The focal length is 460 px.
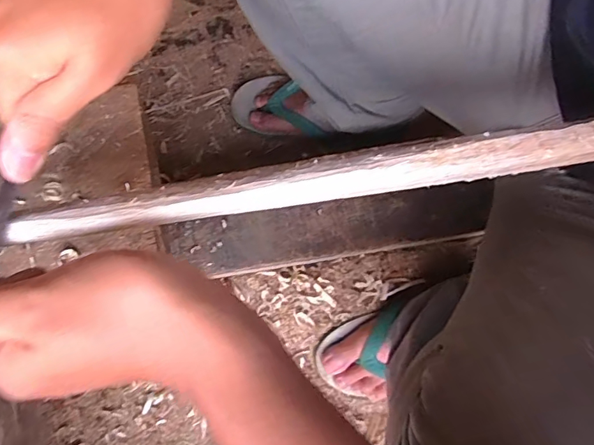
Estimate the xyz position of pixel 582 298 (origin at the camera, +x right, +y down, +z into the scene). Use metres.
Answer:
(0.163, 0.044, 0.305)

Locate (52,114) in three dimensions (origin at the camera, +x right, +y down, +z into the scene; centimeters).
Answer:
(-11.1, -4.9, 18.7)

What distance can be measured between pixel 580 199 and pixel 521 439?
0.214 m

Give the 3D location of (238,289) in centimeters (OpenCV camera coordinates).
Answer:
(-7.9, 8.6, 58.3)

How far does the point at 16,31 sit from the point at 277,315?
0.476 meters

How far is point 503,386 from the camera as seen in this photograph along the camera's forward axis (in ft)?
0.876

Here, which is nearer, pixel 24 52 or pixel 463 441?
pixel 24 52

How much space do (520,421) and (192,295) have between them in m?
0.177

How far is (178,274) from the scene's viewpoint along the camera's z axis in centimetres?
17.8

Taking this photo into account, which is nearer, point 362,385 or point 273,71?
point 362,385

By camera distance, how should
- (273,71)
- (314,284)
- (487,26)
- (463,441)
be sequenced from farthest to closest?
(273,71) > (314,284) > (487,26) > (463,441)

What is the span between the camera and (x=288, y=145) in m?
0.669

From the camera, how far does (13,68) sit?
0.176 m

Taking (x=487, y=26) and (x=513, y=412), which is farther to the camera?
(x=487, y=26)

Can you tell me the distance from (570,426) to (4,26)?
0.312 m

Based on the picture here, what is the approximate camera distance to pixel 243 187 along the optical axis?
8.70 inches

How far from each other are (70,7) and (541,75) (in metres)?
0.392

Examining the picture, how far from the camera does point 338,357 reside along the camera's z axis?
0.600m

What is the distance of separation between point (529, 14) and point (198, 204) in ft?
1.135

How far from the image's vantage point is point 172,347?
0.167 metres

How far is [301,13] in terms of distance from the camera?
16.22 inches

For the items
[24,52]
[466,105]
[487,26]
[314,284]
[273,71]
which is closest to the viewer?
[24,52]

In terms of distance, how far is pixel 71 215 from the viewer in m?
0.203
